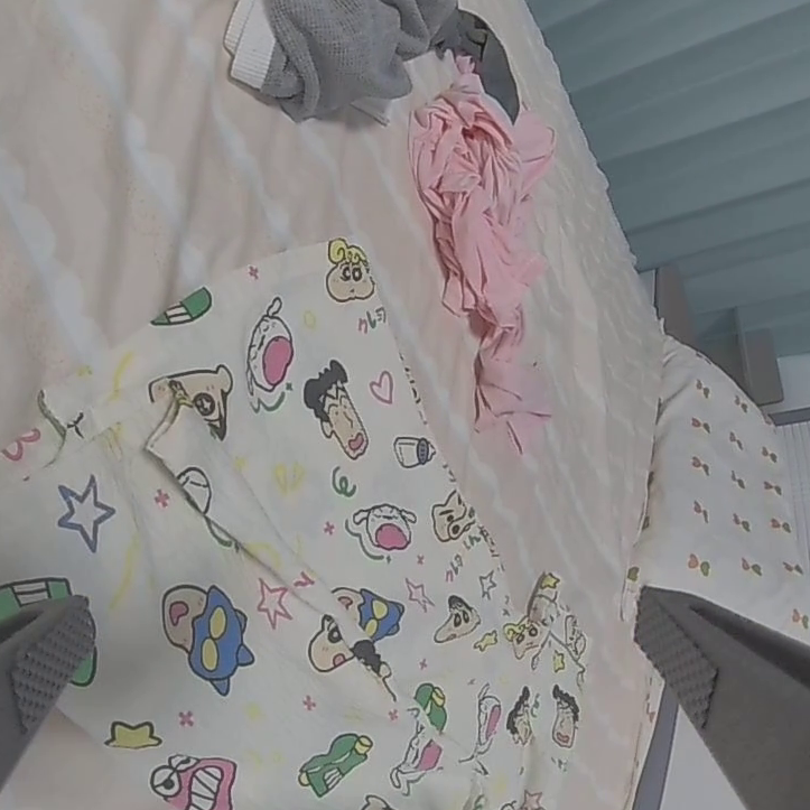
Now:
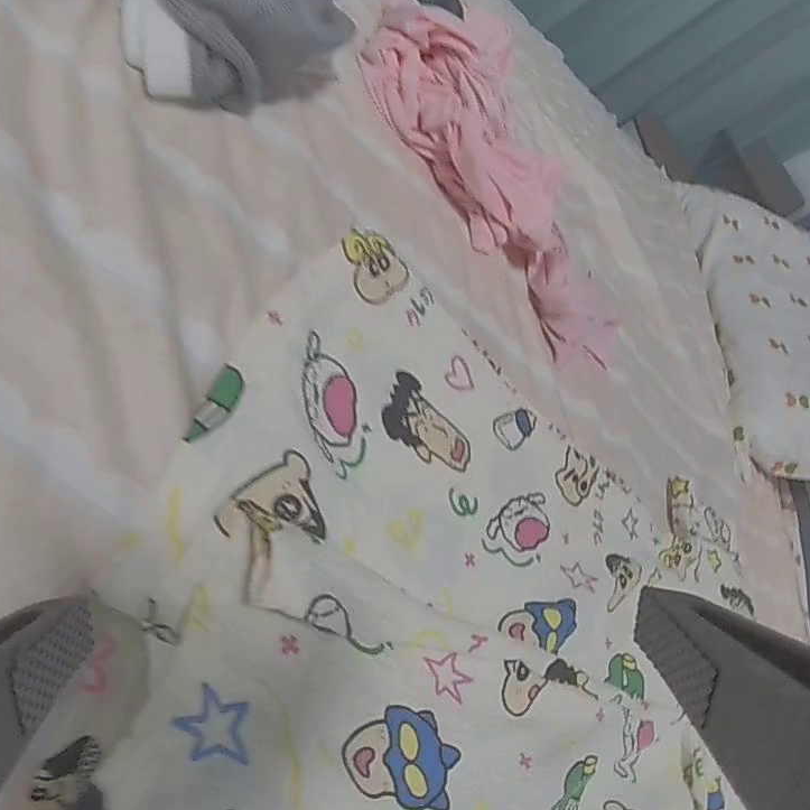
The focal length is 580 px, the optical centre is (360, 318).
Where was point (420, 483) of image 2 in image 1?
[314, 450]
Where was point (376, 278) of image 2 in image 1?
[346, 282]
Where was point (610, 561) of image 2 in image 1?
[452, 600]
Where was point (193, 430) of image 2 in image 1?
[160, 319]
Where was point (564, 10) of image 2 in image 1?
[627, 148]
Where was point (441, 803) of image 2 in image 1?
[222, 687]
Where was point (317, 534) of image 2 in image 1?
[216, 432]
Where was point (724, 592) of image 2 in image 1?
[557, 692]
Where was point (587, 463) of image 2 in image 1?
[466, 512]
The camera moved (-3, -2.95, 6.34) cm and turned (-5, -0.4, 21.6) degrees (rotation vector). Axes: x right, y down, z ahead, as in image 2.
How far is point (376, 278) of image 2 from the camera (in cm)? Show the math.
In image 1: (346, 282)
Lens distortion: small
With the camera's turn undone = (346, 282) rotated by (5, 0.4, -21.6) degrees = (328, 239)
Shift in x = 328 − 376 = -48 px
Pixels from centre = 328 − 360 = -32 px
Depth = (focal length × move right − pixels from centre × move ahead) / shift = (580 × (-3) − (-32) × 6.34) / (-48) = (-1740 − (-202.88)) / (-48) = -1537.12 / (-48) = 32.0 cm
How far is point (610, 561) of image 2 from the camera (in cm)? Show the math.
In image 1: (452, 600)
Lens distortion: too large to triangulate
Depth by eye ≈ 34.9 cm
